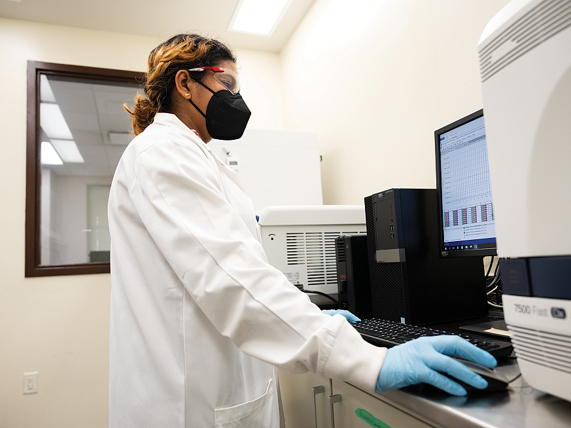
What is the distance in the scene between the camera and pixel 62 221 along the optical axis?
7.91 feet

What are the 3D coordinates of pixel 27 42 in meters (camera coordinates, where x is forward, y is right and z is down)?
(2.41, -1.64, -1.10)

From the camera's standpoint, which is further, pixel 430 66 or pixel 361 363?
pixel 430 66

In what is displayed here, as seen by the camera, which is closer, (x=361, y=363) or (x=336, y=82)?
(x=361, y=363)

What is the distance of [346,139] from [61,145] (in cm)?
185

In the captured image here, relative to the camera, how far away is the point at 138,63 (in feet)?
8.66

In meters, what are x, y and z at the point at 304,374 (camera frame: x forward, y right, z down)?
(1.01, 0.05, 0.43)

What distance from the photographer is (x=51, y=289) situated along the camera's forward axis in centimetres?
227

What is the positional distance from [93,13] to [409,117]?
210 centimetres

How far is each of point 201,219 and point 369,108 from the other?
138 cm

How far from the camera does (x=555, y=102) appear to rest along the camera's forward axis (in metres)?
0.40

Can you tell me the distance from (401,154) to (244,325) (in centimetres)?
122

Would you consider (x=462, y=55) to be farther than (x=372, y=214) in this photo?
Yes

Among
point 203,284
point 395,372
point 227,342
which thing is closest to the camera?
point 395,372

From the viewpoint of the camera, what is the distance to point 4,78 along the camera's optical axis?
2.34 meters

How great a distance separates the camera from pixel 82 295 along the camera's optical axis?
2.32 metres

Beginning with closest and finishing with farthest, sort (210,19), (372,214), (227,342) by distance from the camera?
1. (227,342)
2. (372,214)
3. (210,19)

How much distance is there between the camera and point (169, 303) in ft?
2.43

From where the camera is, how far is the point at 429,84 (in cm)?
143

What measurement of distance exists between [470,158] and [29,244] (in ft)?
7.90

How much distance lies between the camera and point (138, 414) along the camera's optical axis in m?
0.75

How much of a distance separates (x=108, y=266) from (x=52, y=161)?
772 millimetres

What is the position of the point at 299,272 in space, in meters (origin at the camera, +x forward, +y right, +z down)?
(1.37, 0.05, 0.21)
